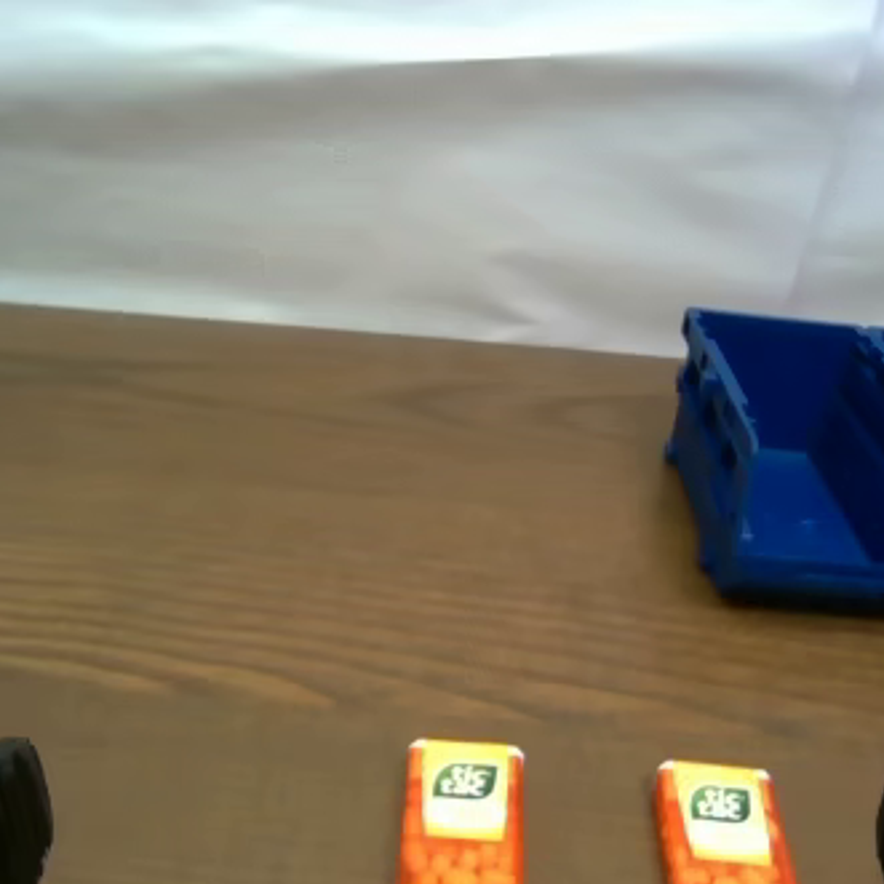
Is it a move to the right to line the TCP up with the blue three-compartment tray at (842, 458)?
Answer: yes
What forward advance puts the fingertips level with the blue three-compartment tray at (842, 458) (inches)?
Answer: 14.0 inches
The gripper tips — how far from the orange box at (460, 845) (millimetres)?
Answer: 177 millimetres
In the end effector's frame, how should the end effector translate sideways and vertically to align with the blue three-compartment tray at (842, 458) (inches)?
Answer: right 7.3 inches, down 4.6 inches
